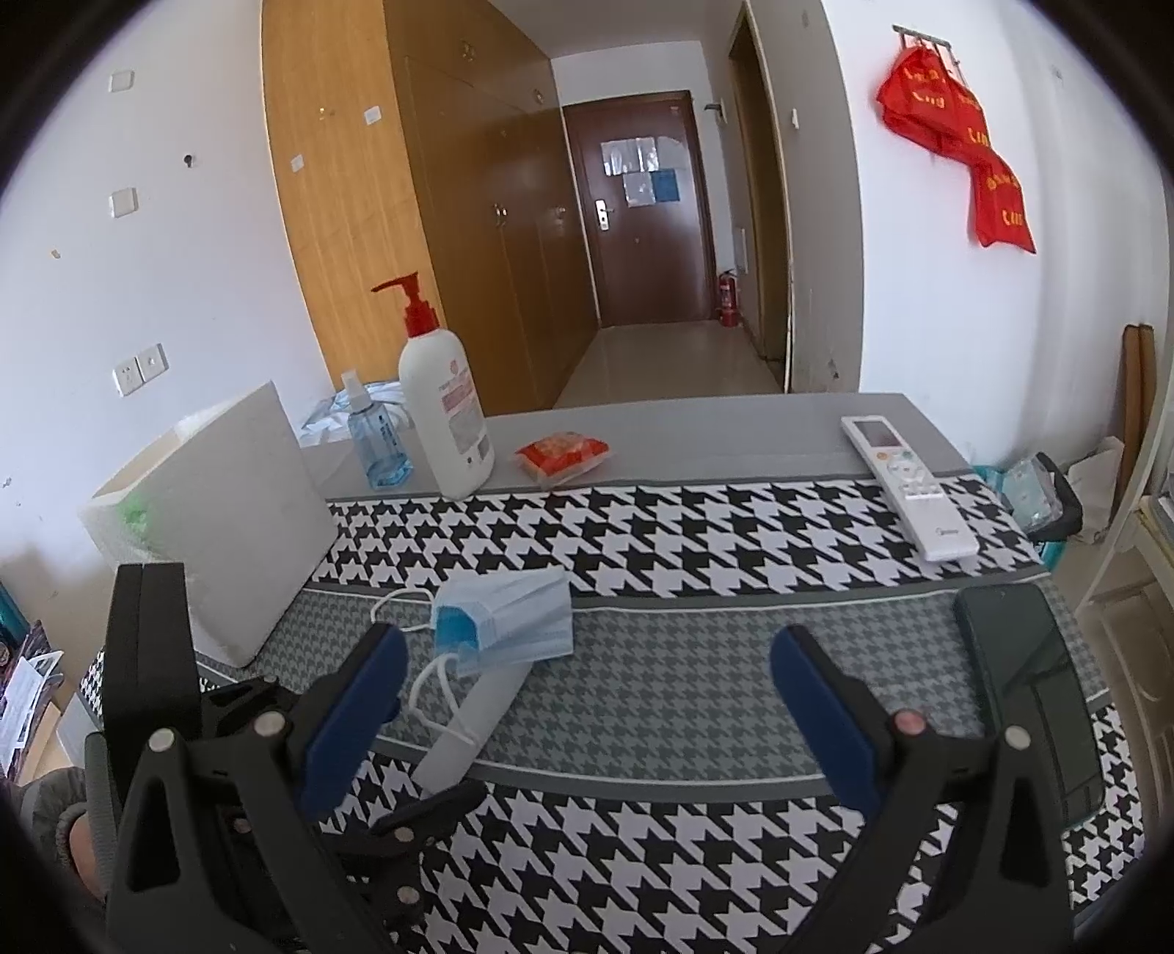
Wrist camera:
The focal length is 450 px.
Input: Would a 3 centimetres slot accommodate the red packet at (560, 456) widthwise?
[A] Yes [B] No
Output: [B] No
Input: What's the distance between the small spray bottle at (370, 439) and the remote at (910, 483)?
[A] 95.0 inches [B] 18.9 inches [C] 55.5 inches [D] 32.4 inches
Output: [B] 18.9 inches
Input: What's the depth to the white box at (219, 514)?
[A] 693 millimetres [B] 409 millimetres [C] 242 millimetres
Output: [C] 242 millimetres
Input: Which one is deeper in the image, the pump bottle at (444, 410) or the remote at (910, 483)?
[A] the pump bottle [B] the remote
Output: [A] the pump bottle
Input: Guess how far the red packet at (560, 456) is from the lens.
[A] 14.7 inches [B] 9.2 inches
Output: [A] 14.7 inches
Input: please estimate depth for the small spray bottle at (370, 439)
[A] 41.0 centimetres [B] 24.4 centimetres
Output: [A] 41.0 centimetres
